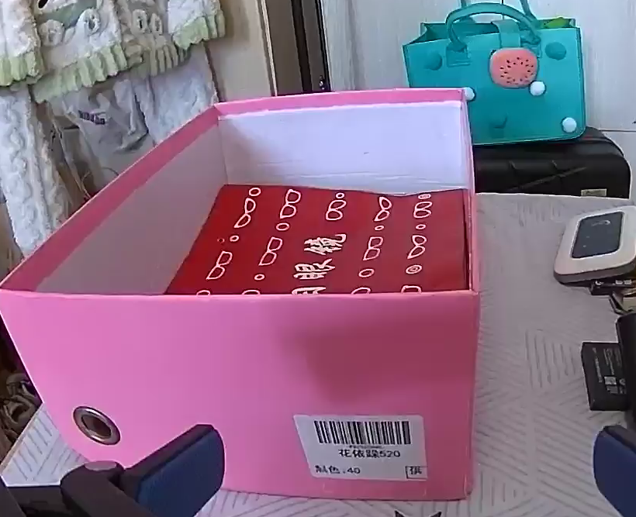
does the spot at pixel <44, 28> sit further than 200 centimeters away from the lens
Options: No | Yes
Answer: No
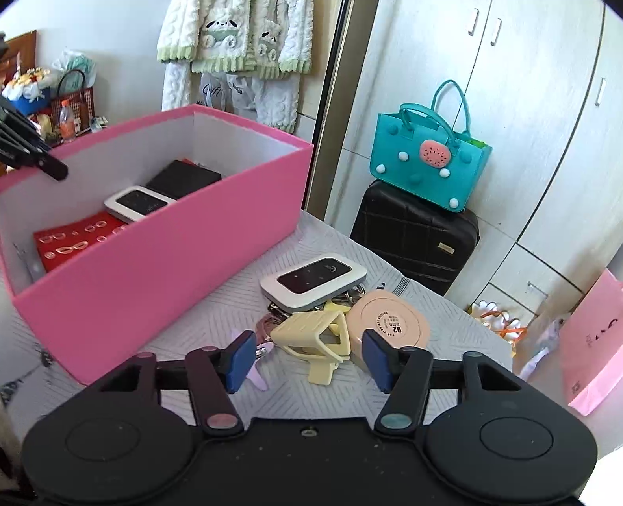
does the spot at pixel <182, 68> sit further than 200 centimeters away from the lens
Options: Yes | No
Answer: No
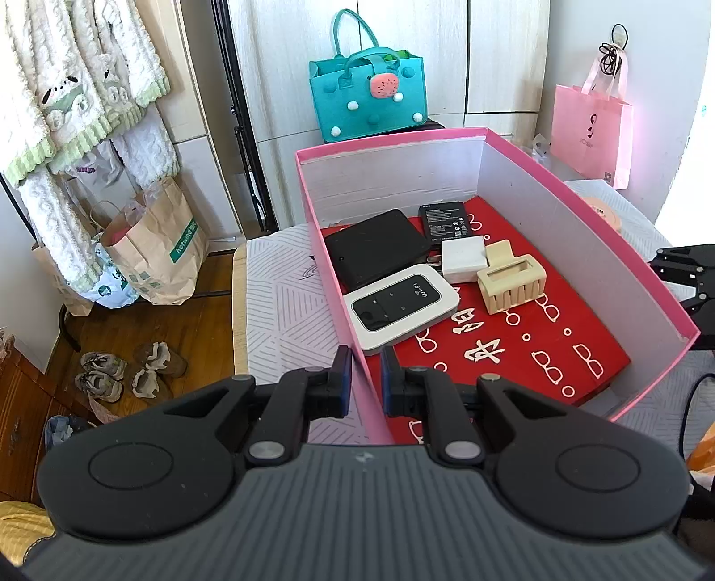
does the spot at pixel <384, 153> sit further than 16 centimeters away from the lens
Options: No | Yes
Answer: Yes
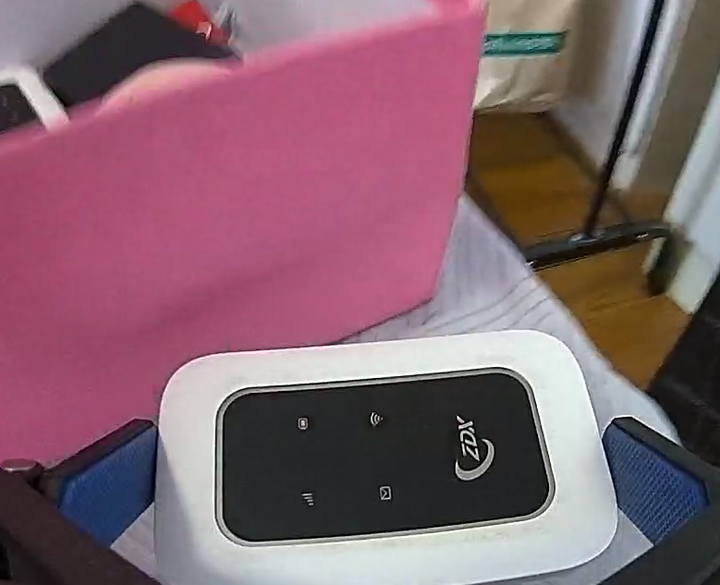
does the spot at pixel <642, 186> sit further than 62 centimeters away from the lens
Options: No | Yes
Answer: Yes
